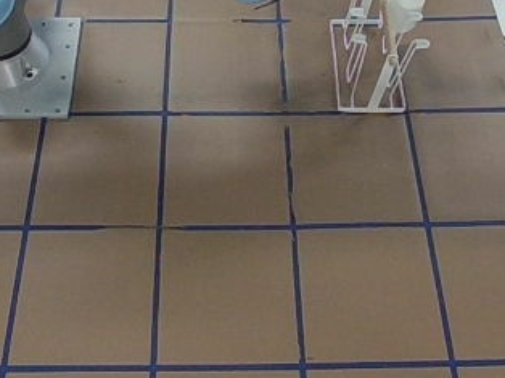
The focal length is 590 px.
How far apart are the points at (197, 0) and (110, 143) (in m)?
0.405
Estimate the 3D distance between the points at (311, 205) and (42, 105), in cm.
56.1
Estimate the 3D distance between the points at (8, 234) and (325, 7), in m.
0.807
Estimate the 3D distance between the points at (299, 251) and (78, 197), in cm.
41.6
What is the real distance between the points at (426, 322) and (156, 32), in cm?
77.7
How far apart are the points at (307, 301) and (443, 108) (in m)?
0.483
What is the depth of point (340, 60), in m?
1.235
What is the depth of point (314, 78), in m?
1.221
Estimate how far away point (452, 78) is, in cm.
121.7
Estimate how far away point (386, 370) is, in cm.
93.9
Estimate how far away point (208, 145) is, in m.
1.146
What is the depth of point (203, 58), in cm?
124.9
